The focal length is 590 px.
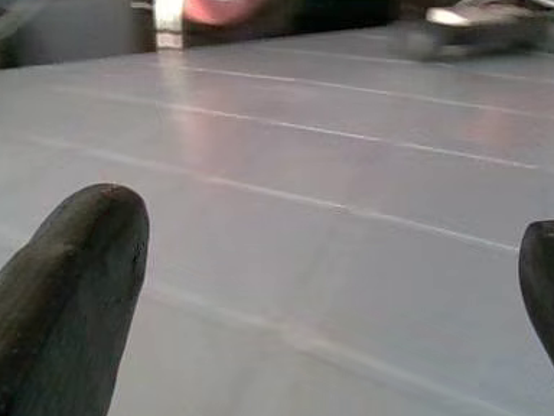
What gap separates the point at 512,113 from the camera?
45.5 cm

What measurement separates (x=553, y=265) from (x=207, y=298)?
18.9cm

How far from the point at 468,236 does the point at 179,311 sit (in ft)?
0.489

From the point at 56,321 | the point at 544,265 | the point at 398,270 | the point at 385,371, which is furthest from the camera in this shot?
the point at 398,270

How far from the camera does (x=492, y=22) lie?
23.43 inches

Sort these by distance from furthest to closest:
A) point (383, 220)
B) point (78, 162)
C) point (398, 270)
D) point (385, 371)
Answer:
point (78, 162), point (383, 220), point (398, 270), point (385, 371)

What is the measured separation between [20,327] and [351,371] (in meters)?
0.169

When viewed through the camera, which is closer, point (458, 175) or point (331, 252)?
point (331, 252)

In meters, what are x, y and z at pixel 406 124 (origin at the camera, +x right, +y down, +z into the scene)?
(0.098, -0.064, 0.440)

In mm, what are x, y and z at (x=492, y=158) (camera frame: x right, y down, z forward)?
(142, -33, 378)

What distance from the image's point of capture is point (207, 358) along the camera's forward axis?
0.226m

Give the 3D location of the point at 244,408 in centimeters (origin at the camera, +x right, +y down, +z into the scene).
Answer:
(-1.1, 6.9, 20.4)

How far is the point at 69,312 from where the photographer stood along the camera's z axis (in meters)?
0.068

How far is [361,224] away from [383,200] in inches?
1.25

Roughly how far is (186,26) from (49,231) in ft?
2.200

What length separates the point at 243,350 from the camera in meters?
0.230

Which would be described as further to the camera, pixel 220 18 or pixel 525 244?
pixel 220 18

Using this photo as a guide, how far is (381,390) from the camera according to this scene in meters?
0.208

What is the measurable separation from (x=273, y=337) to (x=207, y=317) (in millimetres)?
32

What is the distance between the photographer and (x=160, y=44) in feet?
2.328

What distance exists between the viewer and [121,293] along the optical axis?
0.295 feet

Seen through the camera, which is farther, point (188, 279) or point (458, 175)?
point (458, 175)

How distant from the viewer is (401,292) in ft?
0.844
